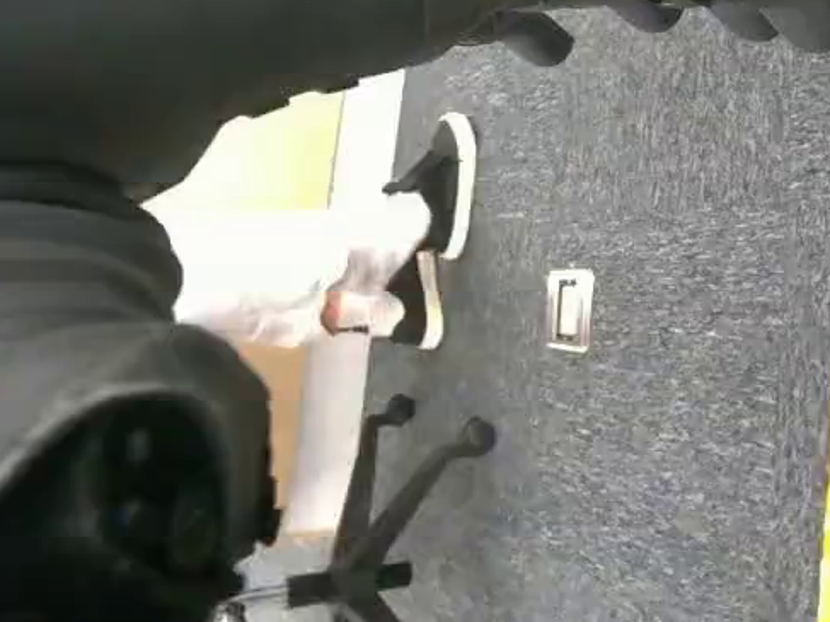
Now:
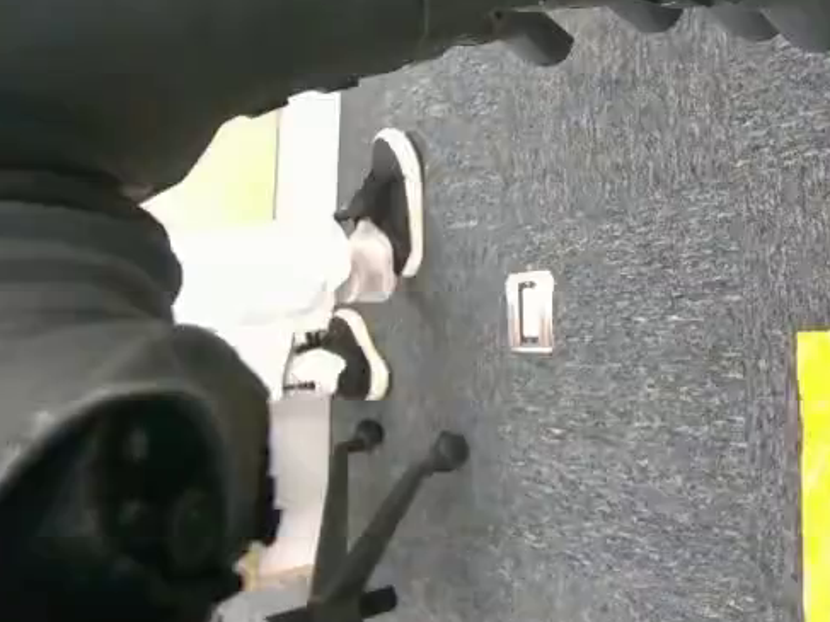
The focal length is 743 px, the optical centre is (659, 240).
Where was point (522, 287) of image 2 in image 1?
[563, 283]
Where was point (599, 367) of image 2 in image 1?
[631, 373]
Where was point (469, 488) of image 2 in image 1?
[493, 476]
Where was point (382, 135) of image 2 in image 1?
[446, 117]
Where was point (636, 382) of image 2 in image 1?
[667, 393]
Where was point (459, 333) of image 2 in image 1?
[497, 321]
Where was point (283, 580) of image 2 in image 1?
[307, 540]
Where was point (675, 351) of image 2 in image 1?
[709, 368]
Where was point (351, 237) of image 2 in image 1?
[402, 212]
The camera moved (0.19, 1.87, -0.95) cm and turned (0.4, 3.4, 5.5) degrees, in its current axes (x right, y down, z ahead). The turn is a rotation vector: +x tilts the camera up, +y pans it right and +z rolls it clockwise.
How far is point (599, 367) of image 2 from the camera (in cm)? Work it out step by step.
Match in image 1: (631, 373)
Lens distortion: small
Corrected for the turn = (631, 373) rotated by (-0.4, -3.4, -5.5) degrees = (600, 383)
Disparity in y = 383 − 367 = 16 px
Pixels from centre = 383 − 240 = 143 px
Depth = (focal length × move down − pixels from centre × move ahead) / disparity = (743 × 1.87 − 143 × (-0.95)) / 16 = (1389.41 − (-135.85)) / 16 = 1525.26 / 16 = 95.3 cm
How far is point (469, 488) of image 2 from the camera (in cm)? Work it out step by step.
Match in image 1: (493, 476)
Lens distortion: small
Corrected for the turn = (493, 476) rotated by (-0.4, -3.4, -5.5) degrees = (470, 502)
Disparity in y = 502 − 488 = 14 px
Pixels from centre = 502 − 240 = 262 px
Depth = (focal length × move down − pixels from centre × move ahead) / disparity = (743 × 1.87 − 262 × (-0.95)) / 14 = (1389.41 − (-248.9)) / 14 = 1638.31 / 14 = 117.0 cm
